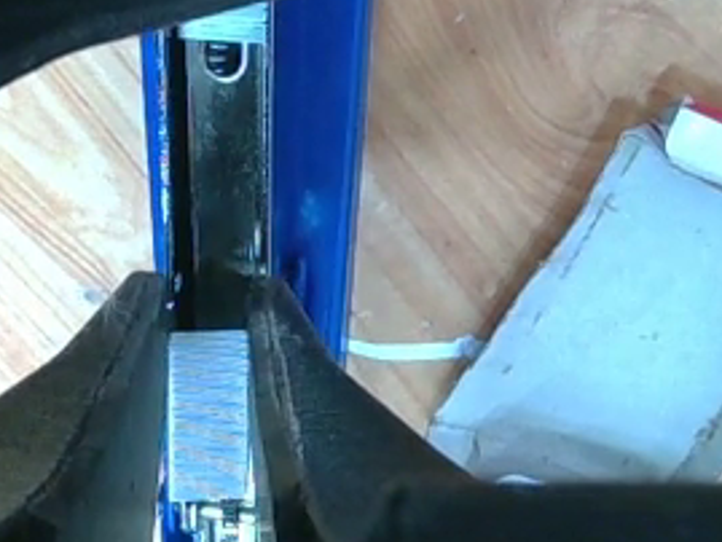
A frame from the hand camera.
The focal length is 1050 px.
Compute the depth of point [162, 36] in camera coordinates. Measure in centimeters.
13 cm
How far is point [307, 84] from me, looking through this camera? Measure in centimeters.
15 cm
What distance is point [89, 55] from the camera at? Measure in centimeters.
17 cm
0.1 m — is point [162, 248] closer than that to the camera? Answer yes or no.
no
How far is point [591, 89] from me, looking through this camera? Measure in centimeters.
16 cm
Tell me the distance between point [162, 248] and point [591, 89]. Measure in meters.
0.07 m
